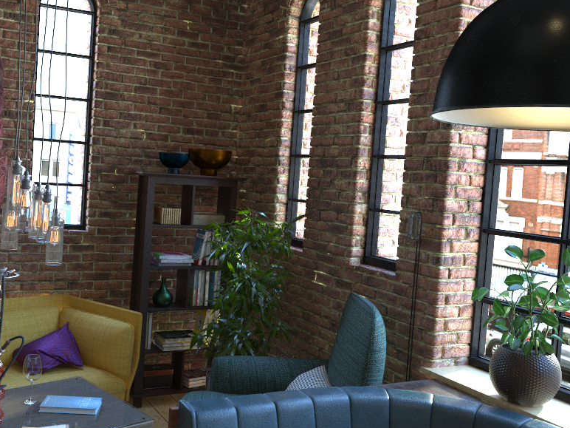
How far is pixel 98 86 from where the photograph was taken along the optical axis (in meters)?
4.57

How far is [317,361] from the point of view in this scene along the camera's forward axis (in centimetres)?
372

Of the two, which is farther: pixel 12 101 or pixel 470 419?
pixel 12 101

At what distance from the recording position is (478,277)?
330 cm

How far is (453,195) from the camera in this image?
3.19 meters

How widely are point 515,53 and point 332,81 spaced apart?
277cm

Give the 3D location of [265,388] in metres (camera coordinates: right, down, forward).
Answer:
(-0.11, 0.96, 3.60)

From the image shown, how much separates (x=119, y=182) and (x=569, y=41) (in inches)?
152

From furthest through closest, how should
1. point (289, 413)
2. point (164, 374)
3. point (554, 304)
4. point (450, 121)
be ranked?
point (164, 374), point (554, 304), point (289, 413), point (450, 121)

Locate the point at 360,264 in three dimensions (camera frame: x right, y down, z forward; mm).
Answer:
(442, 294, 3851)

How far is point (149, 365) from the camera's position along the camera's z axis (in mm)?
4789

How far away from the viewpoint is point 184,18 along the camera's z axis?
15.9 ft

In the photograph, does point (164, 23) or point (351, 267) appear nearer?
point (351, 267)

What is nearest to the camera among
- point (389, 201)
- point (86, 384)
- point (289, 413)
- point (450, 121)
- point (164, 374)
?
point (450, 121)

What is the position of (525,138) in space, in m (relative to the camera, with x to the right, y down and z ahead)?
(1.13, -0.35, 3.13)

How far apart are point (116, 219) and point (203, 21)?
5.41 feet

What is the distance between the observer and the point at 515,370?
272cm

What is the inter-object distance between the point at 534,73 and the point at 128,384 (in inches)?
138

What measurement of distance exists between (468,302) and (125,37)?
301cm

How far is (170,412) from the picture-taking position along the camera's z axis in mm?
2471

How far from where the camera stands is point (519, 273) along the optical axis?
10.3 ft

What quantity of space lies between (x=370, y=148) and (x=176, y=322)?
2.17 m
